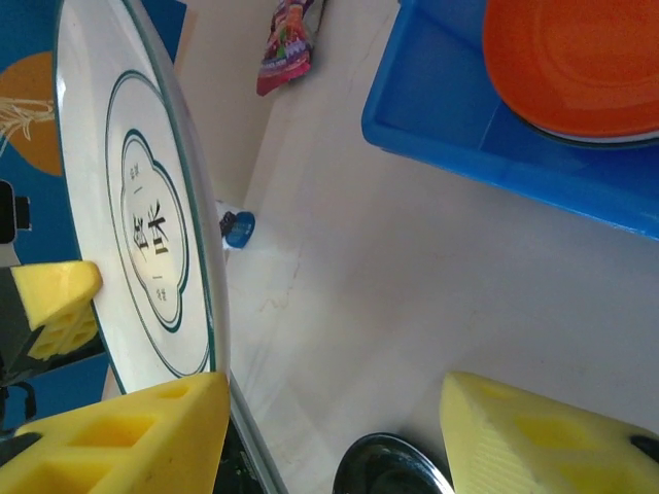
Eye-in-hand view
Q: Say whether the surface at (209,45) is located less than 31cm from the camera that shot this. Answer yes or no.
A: No
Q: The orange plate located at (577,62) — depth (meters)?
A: Estimated at 0.197m.
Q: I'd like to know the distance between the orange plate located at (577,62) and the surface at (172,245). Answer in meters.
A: Looks like 0.206m.
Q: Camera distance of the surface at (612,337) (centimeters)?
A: Depth: 20.2cm.
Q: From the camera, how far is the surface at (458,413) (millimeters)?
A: 81mm or so.
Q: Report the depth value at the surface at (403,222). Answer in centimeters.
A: It's roughly 33.2cm from the lens.
